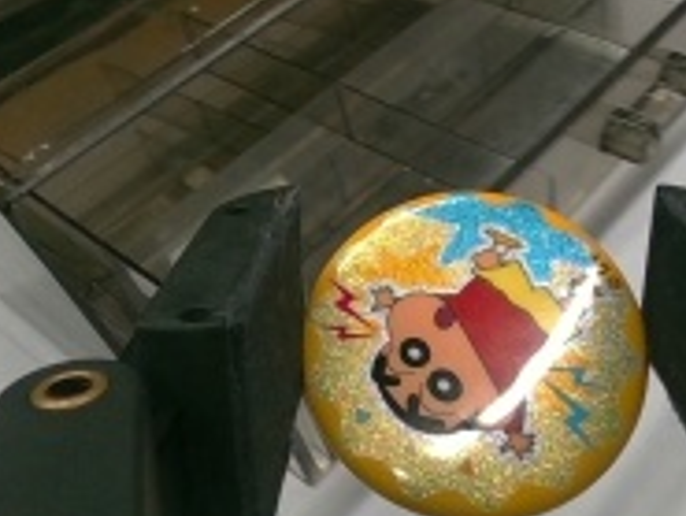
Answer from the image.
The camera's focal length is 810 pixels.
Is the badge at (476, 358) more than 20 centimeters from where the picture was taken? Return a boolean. False
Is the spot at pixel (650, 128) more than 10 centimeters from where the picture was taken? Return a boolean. True
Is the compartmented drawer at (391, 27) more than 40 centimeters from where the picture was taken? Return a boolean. False
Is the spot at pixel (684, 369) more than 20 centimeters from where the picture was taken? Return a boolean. False
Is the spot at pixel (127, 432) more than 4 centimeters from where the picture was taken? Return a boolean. True
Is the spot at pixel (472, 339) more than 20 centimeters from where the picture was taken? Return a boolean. False
